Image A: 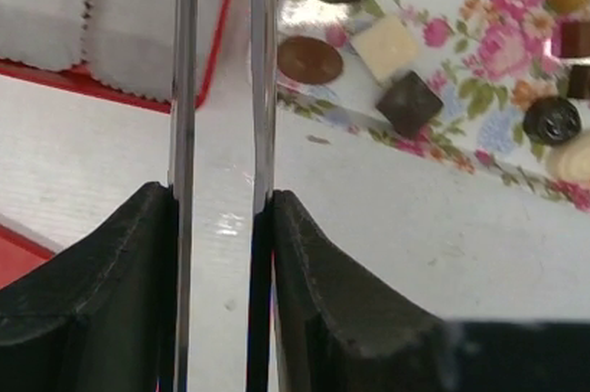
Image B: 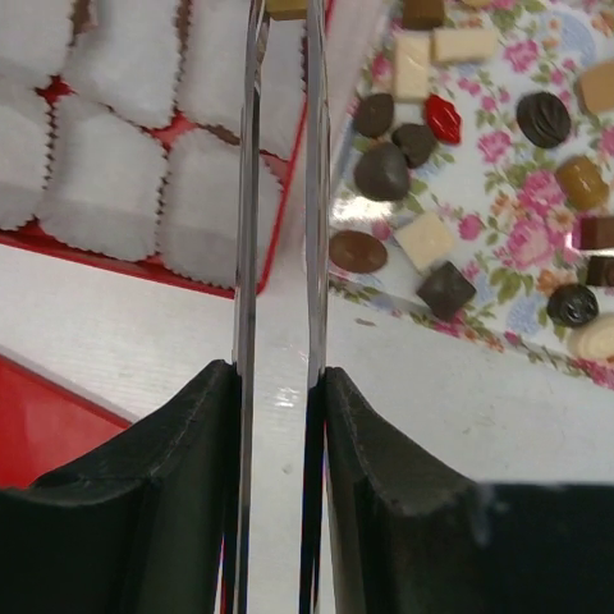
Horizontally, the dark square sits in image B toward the right.
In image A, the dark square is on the right.
